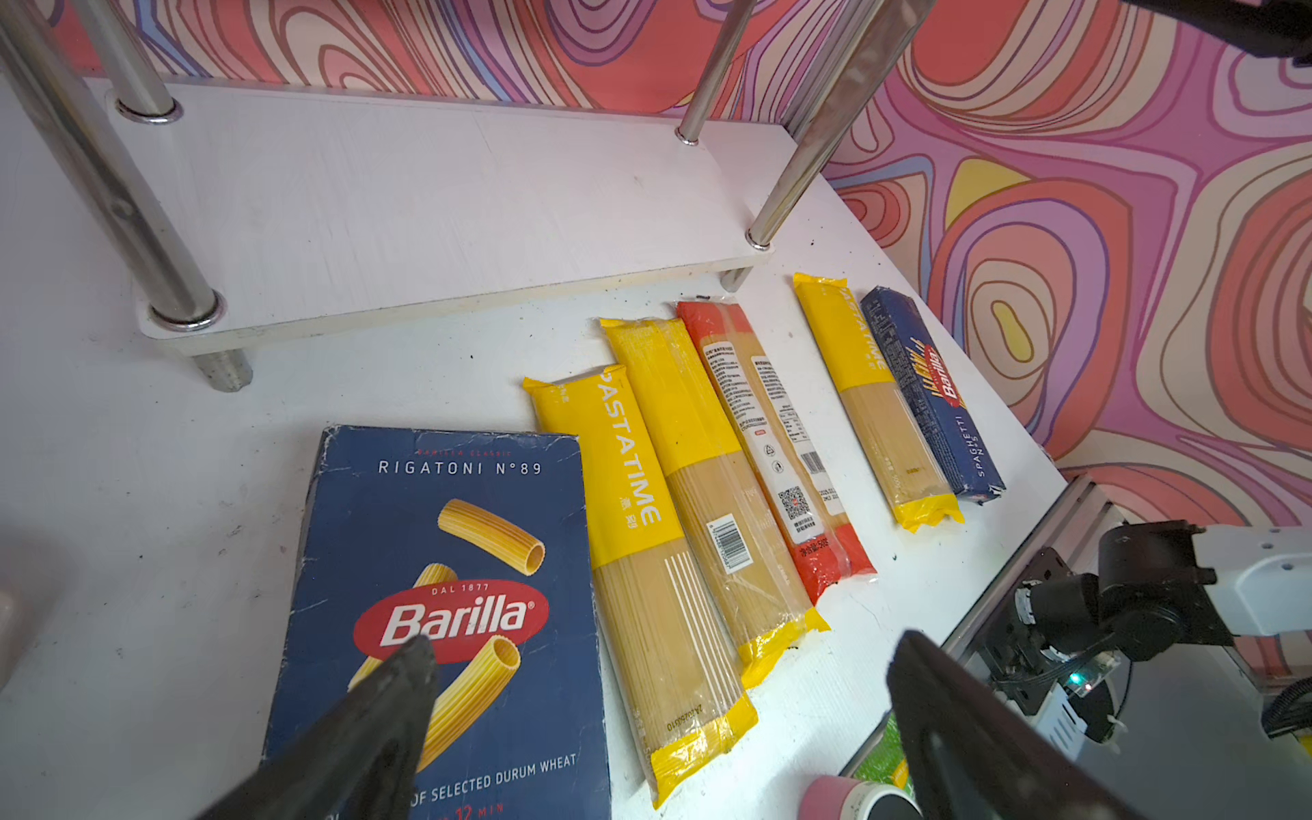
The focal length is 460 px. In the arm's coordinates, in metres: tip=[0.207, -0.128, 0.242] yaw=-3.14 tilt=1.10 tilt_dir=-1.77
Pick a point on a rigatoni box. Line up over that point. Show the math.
Rigatoni box: pixel (439, 511)
Spot straight below the gripper: (527, 708)
Error right in the image ~ -0.060 m
Error up in the image ~ 0.085 m
Image right, in the arm's axes = (cos(yaw), sin(yaw)) = (cos(-3.14), sin(-3.14)) = (-1.000, -0.002)
Image up, in the arm's axes = (-sin(yaw), cos(yaw)) = (0.002, -1.000)
Move = error right * image right + error up * image up = -0.060 * (-1.000, -0.002) + 0.085 * (0.002, -1.000) = (0.060, -0.085) m
Goal = tip + move = (0.207, -0.128) + (0.060, -0.085) = (0.267, -0.213) m
Distance to move = sqrt(0.060**2 + (-0.085)**2) = 0.104 m
Already lined up (within 0.02 m)? 0.104 >= 0.02, so no
